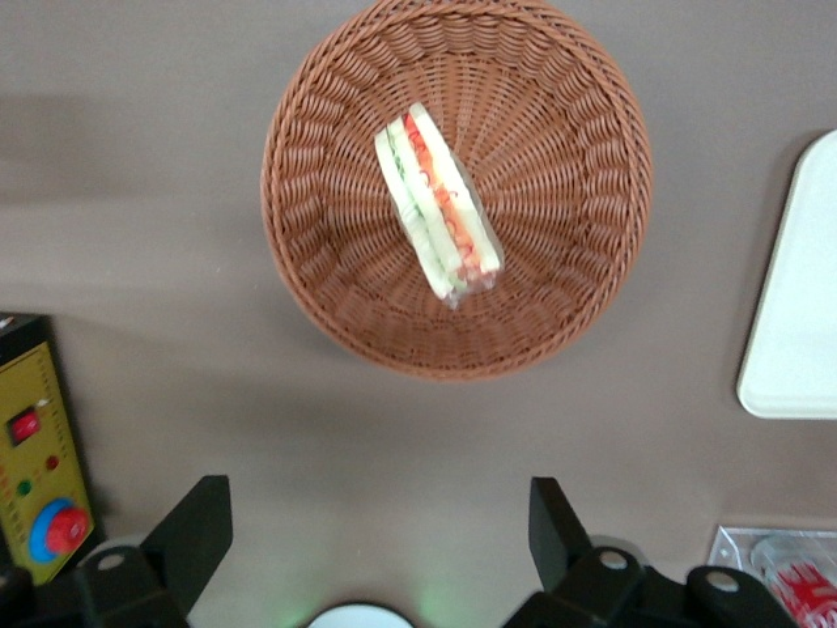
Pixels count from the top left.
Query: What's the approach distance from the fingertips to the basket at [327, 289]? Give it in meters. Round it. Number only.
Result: 0.28
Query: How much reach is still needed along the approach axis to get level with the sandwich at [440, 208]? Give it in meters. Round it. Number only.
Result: 0.20
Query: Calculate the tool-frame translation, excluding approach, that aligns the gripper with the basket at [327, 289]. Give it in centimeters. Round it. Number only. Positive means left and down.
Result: (7, -3)
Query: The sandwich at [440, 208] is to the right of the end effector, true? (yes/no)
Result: yes
